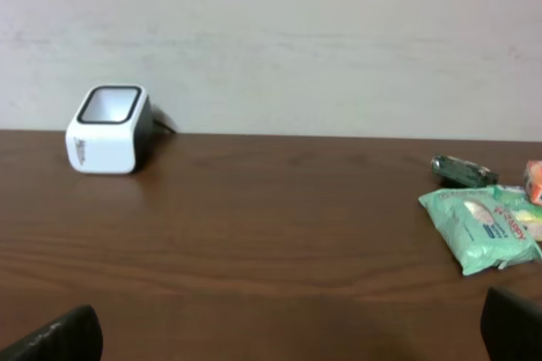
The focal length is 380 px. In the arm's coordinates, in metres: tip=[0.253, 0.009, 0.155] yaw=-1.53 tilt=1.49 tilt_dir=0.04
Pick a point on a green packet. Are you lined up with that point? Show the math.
Green packet: pixel (488, 240)
Where the gripper would land if lowered straight down: below the picture
Offset right in the picture: about 0.192 m
Offset up in the picture: about 0.213 m
Picture right, in the arm's axes = (cos(yaw), sin(yaw)) = (cos(-1.53), sin(-1.53)) = (0.041, -0.999)
Picture up, in the arm's axes = (-sin(yaw), cos(yaw)) = (0.999, 0.041)
Move = offset right * picture right + offset up * picture up = 0.192 * (0.041, -0.999) + 0.213 * (0.999, 0.041) = (0.221, -0.183) m
New position = tip + move = (0.253, 0.009) + (0.221, -0.183) = (0.474, -0.174) m
Distance to move = sqrt(0.221^2 + (-0.183)^2) = 0.287 m
Lined up (within 0.02 m)? 0.287 >= 0.02, so no
